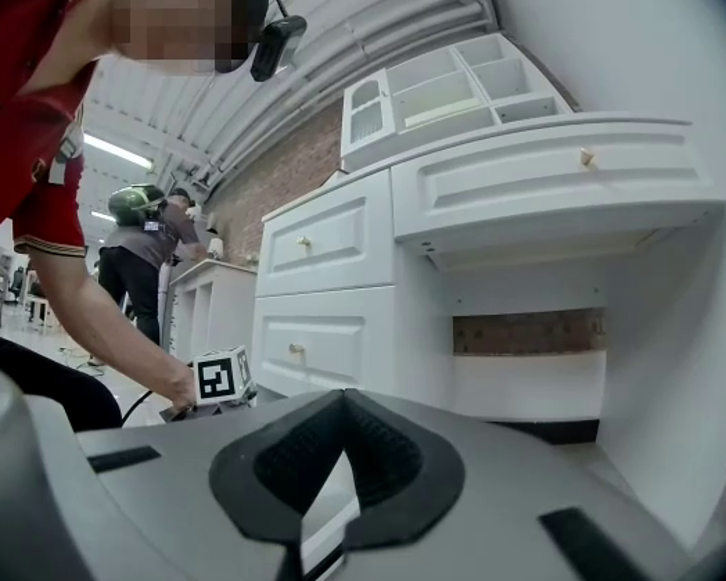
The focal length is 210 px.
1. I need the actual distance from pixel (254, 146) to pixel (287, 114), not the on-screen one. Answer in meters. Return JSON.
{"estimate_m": 0.593}
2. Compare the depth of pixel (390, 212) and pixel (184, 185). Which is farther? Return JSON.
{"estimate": "pixel (184, 185)"}
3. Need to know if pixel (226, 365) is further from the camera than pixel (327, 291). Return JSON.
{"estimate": false}
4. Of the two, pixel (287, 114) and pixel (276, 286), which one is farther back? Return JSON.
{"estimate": "pixel (287, 114)"}
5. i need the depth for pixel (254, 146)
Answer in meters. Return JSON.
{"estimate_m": 1.971}
